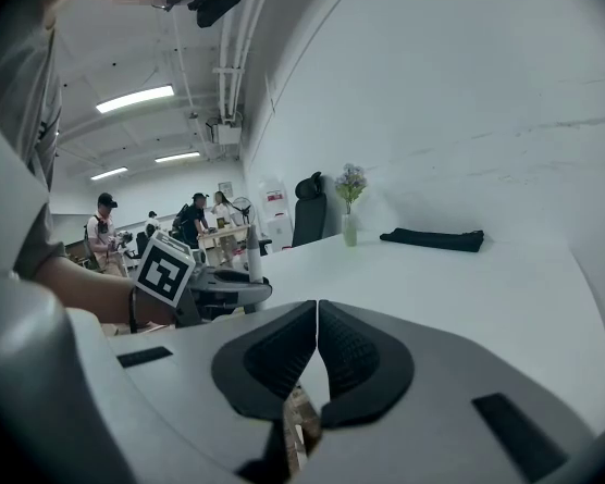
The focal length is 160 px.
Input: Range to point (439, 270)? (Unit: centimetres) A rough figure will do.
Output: 31
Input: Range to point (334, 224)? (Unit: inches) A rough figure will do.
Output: 44
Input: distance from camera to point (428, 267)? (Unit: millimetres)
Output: 343
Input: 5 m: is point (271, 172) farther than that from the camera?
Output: No.
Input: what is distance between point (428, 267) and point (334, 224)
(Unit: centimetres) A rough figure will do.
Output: 80
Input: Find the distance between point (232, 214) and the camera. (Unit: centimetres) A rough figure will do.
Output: 364
